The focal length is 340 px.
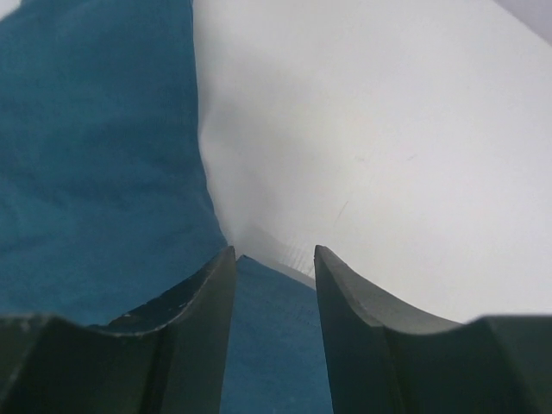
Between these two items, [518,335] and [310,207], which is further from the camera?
[310,207]

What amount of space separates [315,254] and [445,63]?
16.6cm

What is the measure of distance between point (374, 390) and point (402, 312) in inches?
0.78

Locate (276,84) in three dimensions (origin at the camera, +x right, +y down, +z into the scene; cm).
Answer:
(0.0, -7.5, 19.8)

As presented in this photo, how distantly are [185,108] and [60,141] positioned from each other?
0.067 m

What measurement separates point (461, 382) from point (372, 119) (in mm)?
193

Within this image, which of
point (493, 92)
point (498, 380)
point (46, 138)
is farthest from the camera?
point (493, 92)

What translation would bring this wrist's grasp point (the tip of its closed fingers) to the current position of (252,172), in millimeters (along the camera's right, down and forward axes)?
(-13, -41, 50)

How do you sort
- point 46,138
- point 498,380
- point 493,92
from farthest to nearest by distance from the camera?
1. point 493,92
2. point 46,138
3. point 498,380

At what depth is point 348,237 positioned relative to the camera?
0.214 meters

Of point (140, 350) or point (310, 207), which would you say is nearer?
point (140, 350)

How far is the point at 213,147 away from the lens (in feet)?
0.637

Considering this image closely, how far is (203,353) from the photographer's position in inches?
3.15

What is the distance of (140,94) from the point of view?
0.178 m

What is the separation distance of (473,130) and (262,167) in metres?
0.145

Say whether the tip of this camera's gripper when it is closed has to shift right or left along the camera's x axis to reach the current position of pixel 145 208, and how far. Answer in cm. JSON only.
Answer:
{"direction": "left", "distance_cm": 7.2}

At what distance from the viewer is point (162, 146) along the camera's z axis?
0.605 feet

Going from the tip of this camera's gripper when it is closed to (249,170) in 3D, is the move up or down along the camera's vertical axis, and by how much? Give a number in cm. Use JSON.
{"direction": "up", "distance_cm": 4.2}

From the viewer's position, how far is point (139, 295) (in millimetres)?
191

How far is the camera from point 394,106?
21.2cm

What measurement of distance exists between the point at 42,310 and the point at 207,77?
6.20 inches

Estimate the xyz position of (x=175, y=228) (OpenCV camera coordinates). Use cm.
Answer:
(-5.8, 1.0, 19.1)

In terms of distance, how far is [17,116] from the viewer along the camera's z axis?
171mm

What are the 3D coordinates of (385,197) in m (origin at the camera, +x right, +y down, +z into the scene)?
(0.070, -0.009, 0.216)

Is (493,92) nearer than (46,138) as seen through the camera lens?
No

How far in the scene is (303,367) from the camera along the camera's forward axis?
213mm

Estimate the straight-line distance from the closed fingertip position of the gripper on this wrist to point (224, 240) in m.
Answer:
0.057
